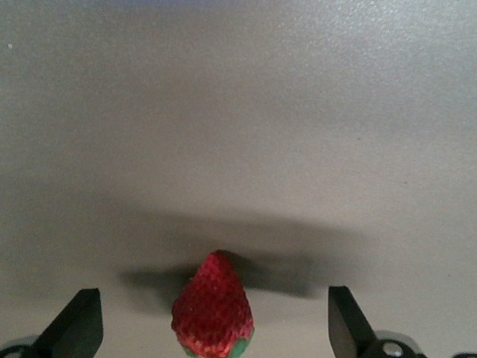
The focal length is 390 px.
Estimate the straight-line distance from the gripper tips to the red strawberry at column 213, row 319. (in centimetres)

2.6 cm.

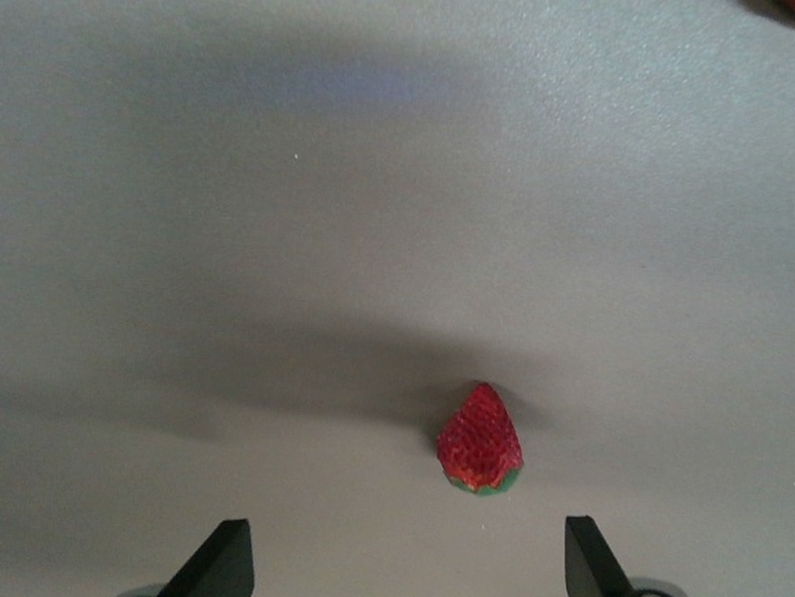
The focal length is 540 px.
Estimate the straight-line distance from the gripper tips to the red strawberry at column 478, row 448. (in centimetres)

3.8 cm.

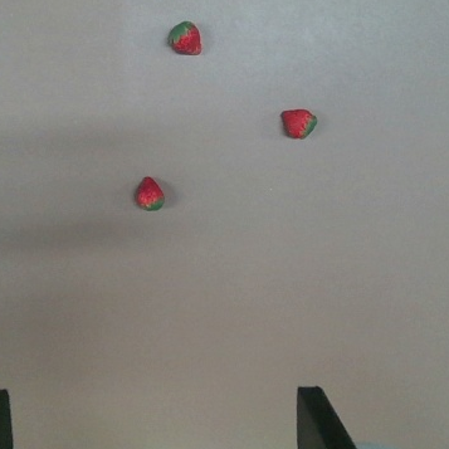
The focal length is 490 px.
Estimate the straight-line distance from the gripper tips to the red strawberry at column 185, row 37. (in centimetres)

41.4 cm.

